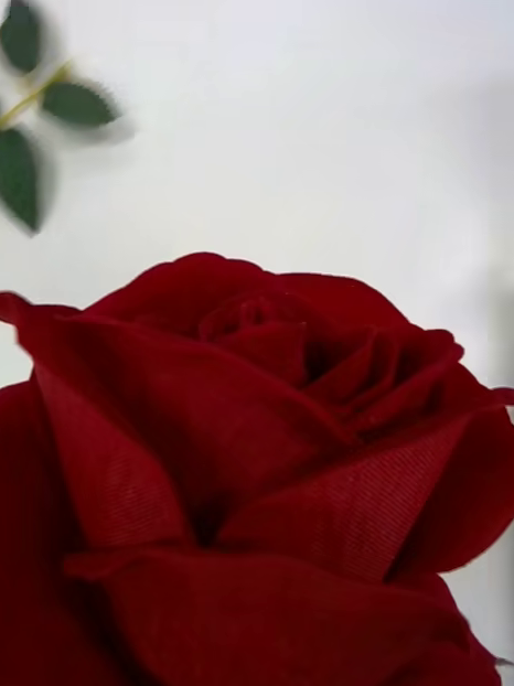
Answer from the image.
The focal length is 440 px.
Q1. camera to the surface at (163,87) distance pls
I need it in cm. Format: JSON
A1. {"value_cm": 25.1}

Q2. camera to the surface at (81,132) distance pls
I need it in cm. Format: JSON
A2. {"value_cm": 25.2}

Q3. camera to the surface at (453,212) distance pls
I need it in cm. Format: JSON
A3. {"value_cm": 26.5}

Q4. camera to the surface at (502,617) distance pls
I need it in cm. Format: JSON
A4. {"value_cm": 29.2}

